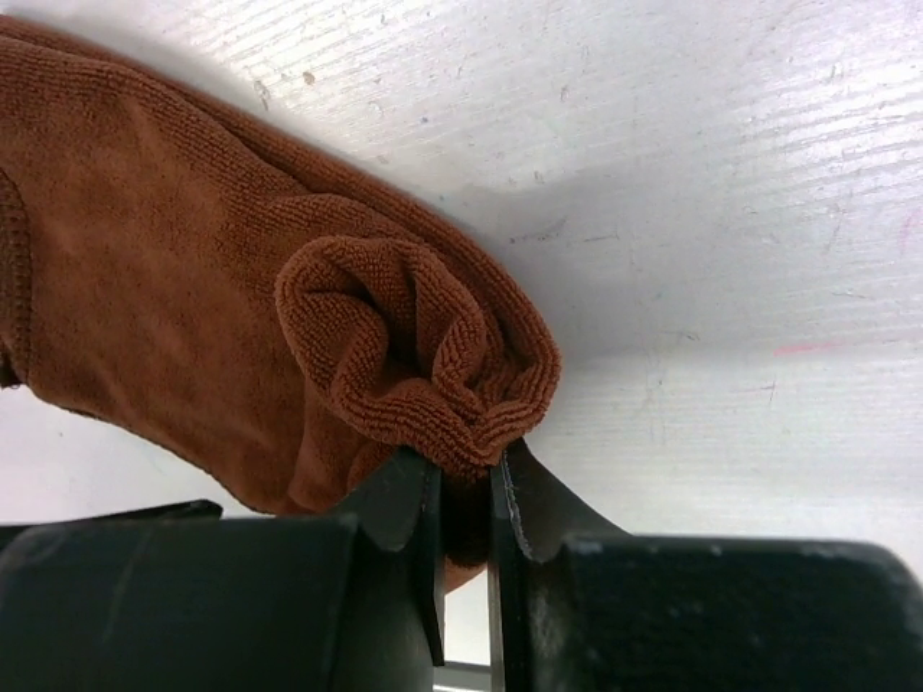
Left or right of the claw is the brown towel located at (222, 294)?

left

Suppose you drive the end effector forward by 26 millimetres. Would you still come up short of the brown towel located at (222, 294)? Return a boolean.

true

